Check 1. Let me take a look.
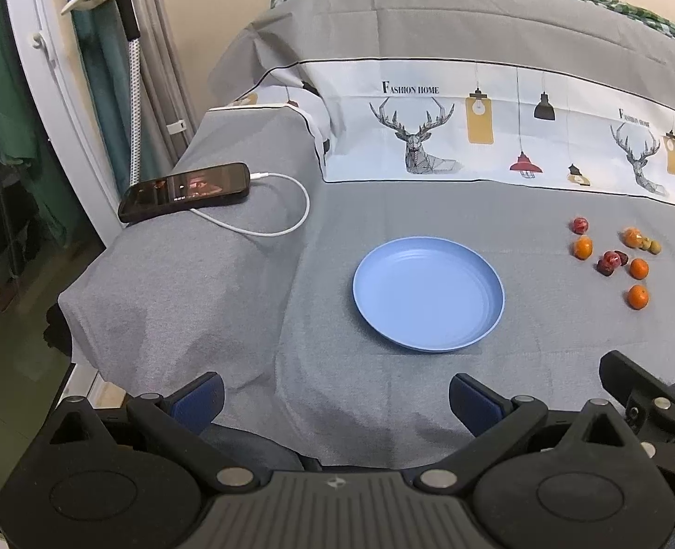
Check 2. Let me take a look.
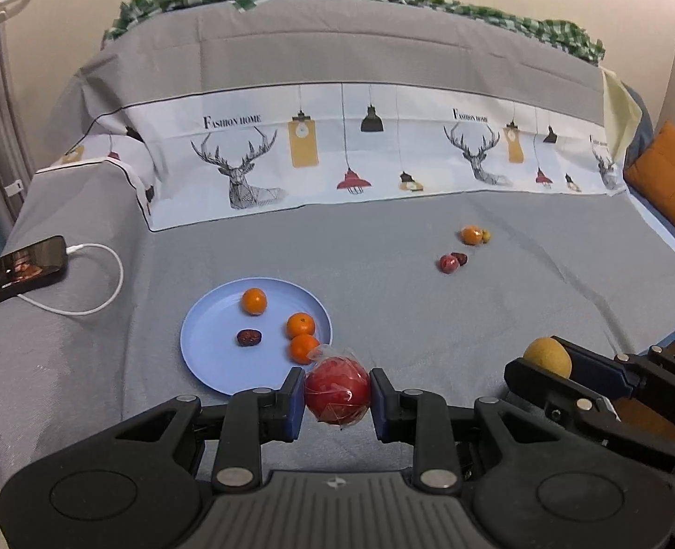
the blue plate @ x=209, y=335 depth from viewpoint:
17 in.
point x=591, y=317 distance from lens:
20 in.
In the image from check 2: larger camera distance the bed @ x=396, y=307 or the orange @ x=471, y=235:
The orange.
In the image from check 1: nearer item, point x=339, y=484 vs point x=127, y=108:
Point x=339, y=484.
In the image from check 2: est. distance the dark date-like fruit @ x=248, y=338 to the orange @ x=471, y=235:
18 in.
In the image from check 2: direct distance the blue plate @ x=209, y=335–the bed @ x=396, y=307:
11 in.
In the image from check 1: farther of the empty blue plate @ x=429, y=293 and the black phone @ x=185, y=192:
The empty blue plate.
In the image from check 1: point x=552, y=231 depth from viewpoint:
21 in.
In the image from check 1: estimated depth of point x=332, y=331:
17 in.
